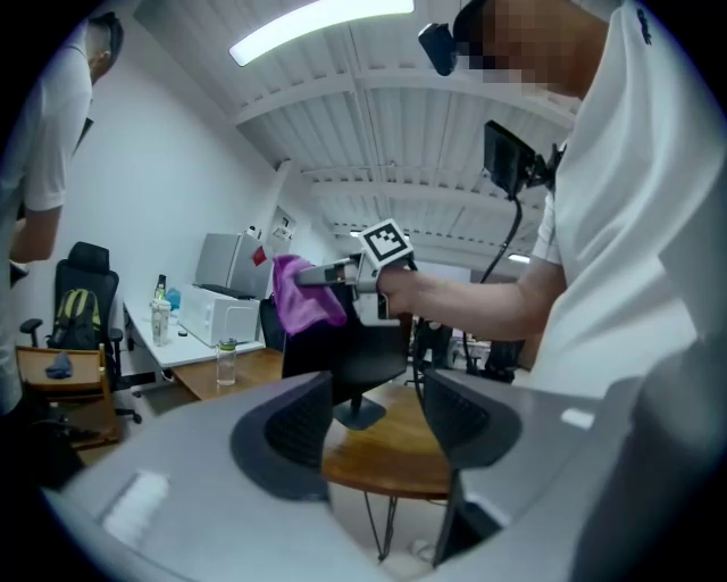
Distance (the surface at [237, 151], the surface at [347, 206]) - 6.4 feet
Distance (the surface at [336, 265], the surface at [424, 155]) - 6.8 feet
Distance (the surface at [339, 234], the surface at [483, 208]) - 10.2 feet
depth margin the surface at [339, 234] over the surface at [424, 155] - 8.2 feet
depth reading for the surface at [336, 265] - 0.8 feet
